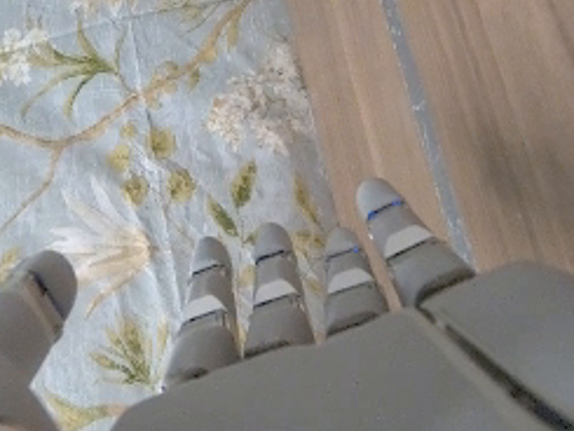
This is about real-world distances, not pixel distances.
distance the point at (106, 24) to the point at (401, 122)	0.395 m
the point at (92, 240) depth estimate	0.474 m
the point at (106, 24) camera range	0.561 m
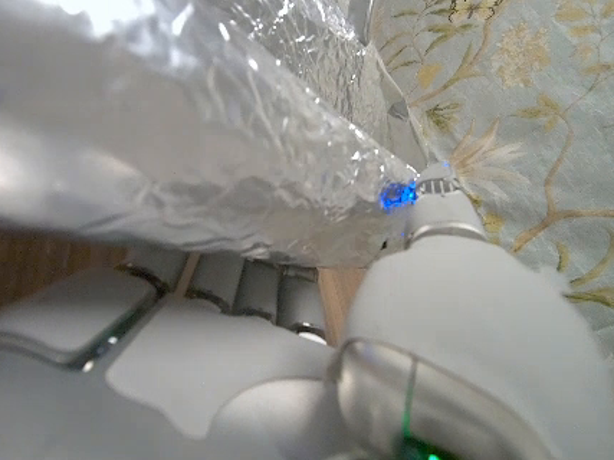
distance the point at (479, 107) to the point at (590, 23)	0.148 m
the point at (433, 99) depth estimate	0.566 m
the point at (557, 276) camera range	0.429 m
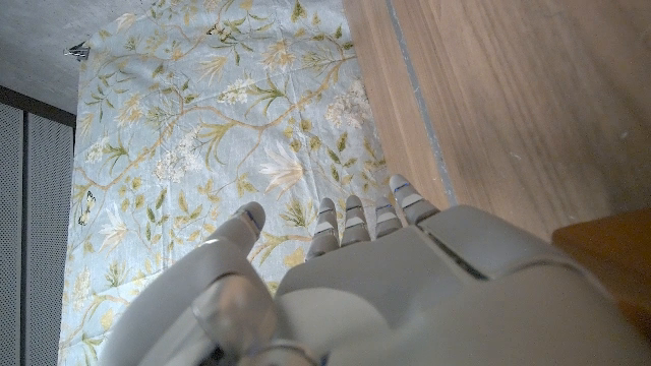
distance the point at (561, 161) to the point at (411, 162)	0.224 m
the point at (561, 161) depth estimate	0.116 m
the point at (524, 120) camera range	0.133 m
